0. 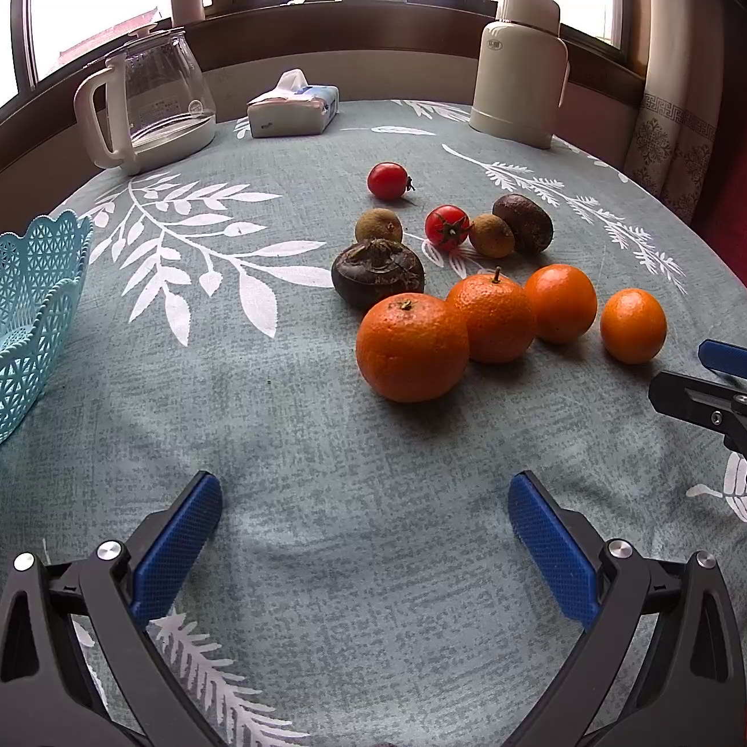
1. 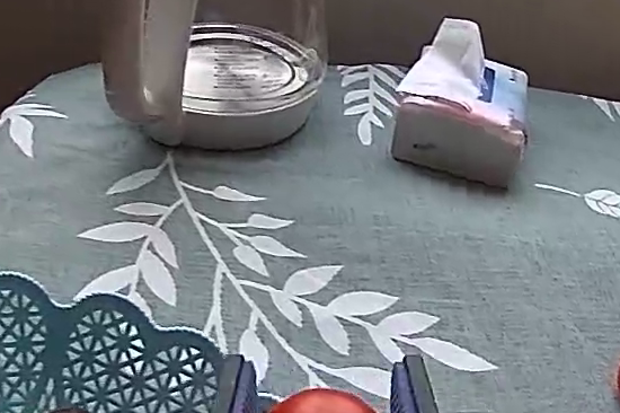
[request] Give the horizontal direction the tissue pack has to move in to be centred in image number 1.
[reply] left
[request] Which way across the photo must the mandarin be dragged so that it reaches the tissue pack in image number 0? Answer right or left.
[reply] left
